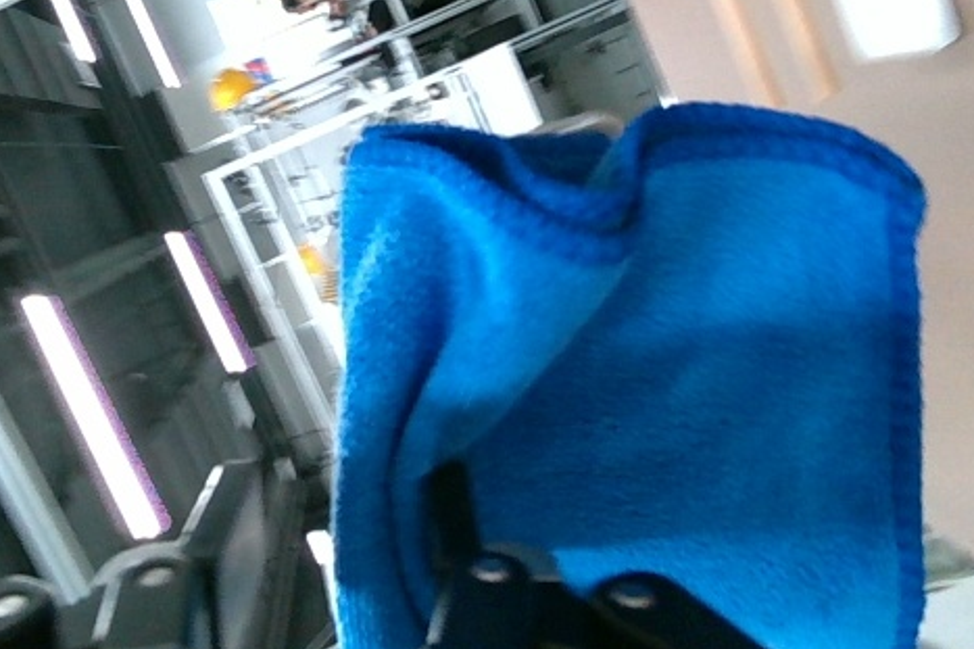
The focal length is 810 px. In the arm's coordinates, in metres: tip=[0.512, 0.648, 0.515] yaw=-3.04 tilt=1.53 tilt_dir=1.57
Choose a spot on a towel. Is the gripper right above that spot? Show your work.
Towel: pixel (653, 328)
Going straight down, the gripper lands: right of the image
Gap right in the image ≈ -0.013 m
Gap up in the image ≈ 0.019 m
Image right, in the arm's axes = (cos(yaw), sin(yaw)) = (cos(-3.04), sin(-3.04)) = (-0.995, -0.101)
Image up, in the arm's axes = (-sin(yaw), cos(yaw)) = (0.101, -0.995)
Move = gap right * image right + gap up * image up = -0.013 * (-0.995, -0.101) + 0.019 * (0.101, -0.995) = (0.015, -0.018) m
Target = tip + move = (0.512, 0.648) + (0.015, -0.018) = (0.527, 0.630) m
Length of the move = sqrt(0.015^2 + (-0.018)^2) = 0.023 m
Lined up (within 0.02 m)? 0.023 >= 0.02, so no
